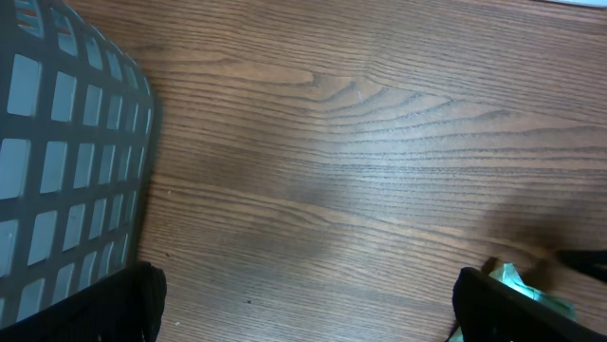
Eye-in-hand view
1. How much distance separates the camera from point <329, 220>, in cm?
29.3 cm.
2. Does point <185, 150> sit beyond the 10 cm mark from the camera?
Yes.
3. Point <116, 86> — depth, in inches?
7.7 in.
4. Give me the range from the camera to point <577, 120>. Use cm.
28.5 cm.
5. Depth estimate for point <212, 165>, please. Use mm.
295 mm.
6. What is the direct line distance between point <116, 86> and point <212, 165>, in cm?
11.4 cm.
